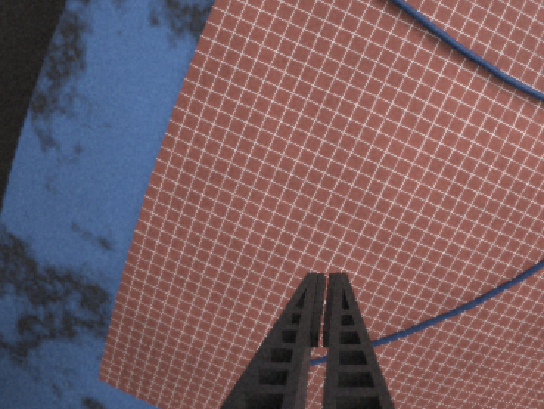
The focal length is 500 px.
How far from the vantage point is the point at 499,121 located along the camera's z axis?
0.244m

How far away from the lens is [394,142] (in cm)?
25.6

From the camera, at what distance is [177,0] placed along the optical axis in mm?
247

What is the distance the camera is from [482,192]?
0.851 ft

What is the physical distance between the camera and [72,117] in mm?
281

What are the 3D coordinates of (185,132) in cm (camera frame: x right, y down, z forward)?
(-4.8, -3.9, 27.2)

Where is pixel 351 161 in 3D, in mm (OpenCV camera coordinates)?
(42, -23, 264)

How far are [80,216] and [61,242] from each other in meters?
0.028

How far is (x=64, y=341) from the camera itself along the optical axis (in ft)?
1.143

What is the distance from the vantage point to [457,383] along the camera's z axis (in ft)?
1.019

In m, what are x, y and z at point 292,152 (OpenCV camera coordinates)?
(0.011, -0.027, 0.267)

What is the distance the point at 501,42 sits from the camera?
8.97 inches

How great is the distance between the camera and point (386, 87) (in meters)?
0.246
